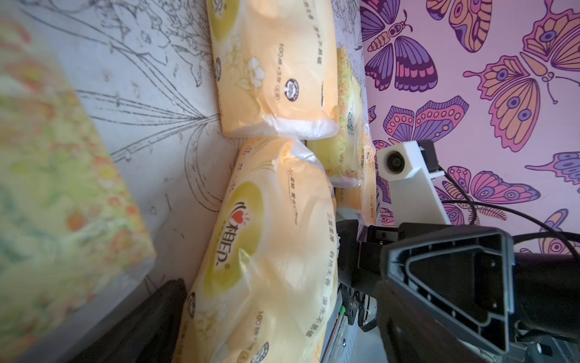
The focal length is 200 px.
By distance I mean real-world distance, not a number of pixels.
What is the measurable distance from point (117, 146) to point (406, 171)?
205mm

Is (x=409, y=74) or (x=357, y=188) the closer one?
(x=357, y=188)

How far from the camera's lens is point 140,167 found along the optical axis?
85 mm

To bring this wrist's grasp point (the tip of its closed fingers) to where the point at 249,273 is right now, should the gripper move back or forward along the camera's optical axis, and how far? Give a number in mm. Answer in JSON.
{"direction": "back", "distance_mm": 19}

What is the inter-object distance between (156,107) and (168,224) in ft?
0.164

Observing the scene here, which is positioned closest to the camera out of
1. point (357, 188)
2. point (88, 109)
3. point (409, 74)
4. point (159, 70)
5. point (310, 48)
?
point (88, 109)

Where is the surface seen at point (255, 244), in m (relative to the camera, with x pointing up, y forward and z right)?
(-0.025, 0.080, -0.010)

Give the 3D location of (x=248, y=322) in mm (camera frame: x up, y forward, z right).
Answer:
(-49, 73, -11)

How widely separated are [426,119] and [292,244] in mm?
580

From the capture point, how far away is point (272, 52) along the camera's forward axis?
0.327 feet

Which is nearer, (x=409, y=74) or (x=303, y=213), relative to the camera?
(x=303, y=213)

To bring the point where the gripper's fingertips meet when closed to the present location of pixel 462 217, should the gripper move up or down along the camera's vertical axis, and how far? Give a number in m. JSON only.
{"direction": "down", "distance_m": 0.045}

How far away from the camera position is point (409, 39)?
1.610 feet

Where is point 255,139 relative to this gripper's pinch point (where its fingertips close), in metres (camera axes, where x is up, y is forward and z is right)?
(0.071, 0.020, -0.015)

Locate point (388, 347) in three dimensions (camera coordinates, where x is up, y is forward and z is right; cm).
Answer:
(-6.7, 8.6, 4.6)

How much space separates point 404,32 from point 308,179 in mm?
582

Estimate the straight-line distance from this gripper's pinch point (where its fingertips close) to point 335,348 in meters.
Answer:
0.232

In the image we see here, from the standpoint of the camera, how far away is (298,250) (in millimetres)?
88

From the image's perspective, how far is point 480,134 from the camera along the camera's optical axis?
1.522 ft

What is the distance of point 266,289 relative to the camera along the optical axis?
7.8 cm

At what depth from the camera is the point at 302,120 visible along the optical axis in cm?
12.1

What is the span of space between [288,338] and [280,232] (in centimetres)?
3.8

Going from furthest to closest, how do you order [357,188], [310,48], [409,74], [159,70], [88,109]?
[409,74] > [357,188] > [310,48] > [159,70] > [88,109]

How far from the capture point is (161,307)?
0.078 m

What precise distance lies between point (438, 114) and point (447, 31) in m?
0.168

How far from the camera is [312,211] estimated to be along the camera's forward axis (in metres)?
0.101
